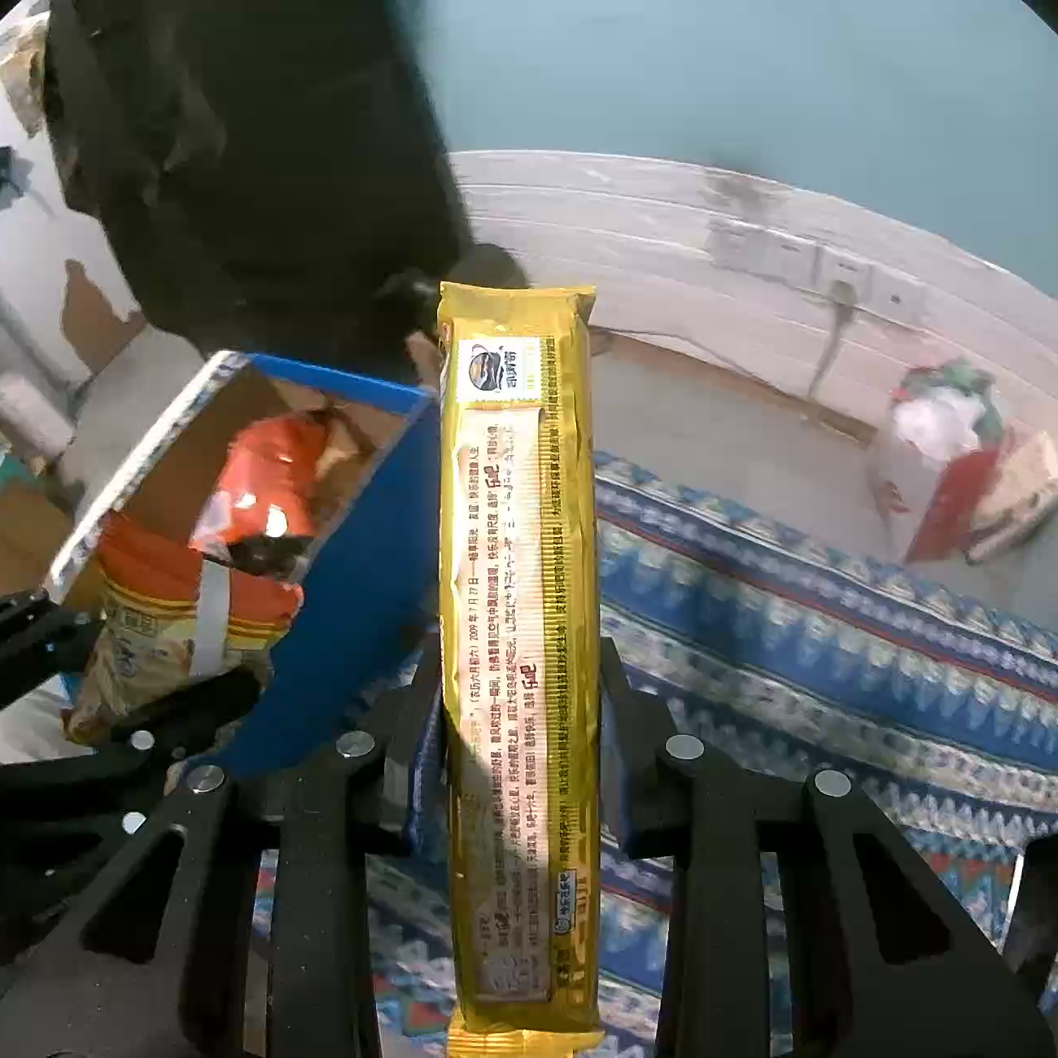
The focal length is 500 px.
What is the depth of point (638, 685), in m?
0.284
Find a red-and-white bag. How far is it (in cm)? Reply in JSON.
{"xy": [939, 455], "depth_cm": 44.3}
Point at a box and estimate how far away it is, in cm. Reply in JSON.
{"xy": [346, 618], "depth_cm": 27.0}
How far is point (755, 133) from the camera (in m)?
0.460
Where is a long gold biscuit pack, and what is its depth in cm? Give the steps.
Position in the image: (516, 618)
Edges: (442, 671), (599, 668)
Span in pixels = √((599 − 442)² + (671 − 668)²) = 157 px
Physical span ≈ 3.1 cm
Distance = focal length × physical span / span in pixels = 500 × 3.1 / 157 = 9.9 cm
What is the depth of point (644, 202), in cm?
65.8
